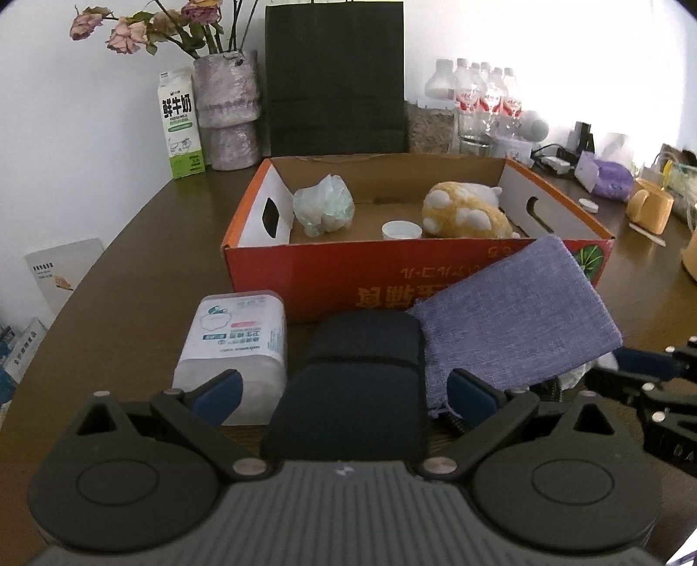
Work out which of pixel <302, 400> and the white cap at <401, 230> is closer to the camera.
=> pixel <302, 400>
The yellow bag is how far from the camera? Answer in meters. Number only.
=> Can't see any yellow bag.
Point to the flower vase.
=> <227, 109>
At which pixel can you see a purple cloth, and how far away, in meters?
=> <514, 322>, 0.187 metres
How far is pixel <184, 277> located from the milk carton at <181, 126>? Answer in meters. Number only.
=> 0.422
